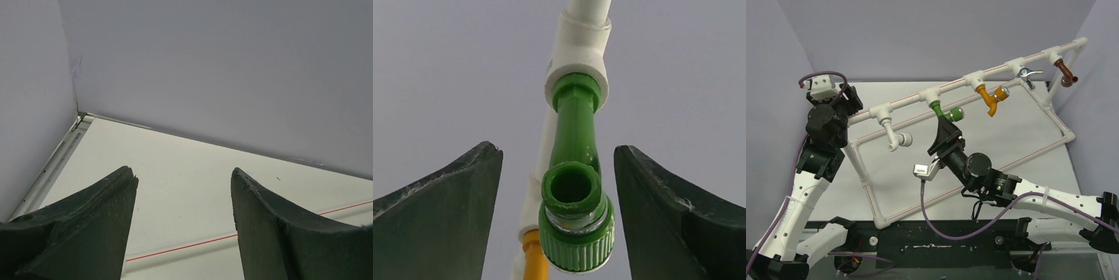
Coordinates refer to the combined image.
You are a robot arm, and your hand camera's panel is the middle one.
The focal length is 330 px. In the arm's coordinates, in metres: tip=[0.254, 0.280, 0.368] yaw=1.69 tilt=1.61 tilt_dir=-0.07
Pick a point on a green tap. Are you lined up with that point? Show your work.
Green tap: at (576, 209)
Going straight down, the gripper lands at: (557, 140)
Offset right in the picture ≈ 0.024 m
Offset up in the picture ≈ 0.033 m (measured in the arm's xy plane; from this camera angle, the point appears below the landing spot)
Picture right, in the arm's axes = (cos(yaw), sin(yaw)) = (cos(1.69), sin(1.69)) = (-0.119, 0.993)
Picture up, in the arm's axes = (-sin(yaw), cos(yaw)) = (-0.993, -0.119)
Move = offset right × picture right + offset up × picture up = 0.024 × (-0.119, 0.993) + 0.033 × (-0.993, -0.119) = (-0.036, 0.020) m
Goal = tip + move = (0.254, 0.280) + (-0.036, 0.020) = (0.218, 0.300) m
Length of the move = √((-0.036)² + 0.020²) = 0.041 m
Lined up (within 0.02 m)? 0.041 ≥ 0.02, so no
